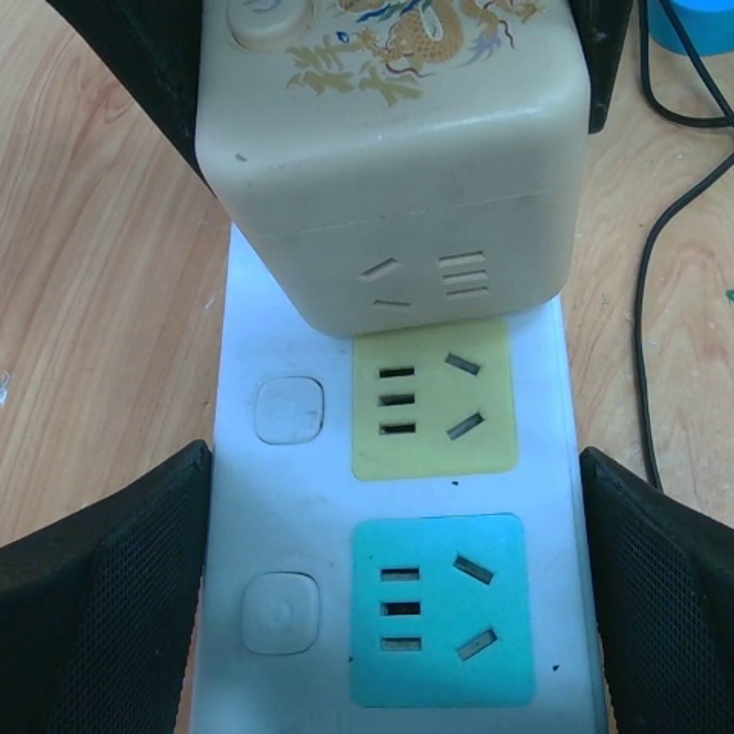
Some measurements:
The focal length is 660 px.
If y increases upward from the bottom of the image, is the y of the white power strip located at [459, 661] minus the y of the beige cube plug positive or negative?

negative

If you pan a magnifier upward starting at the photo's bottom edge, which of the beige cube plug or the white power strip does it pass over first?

the white power strip

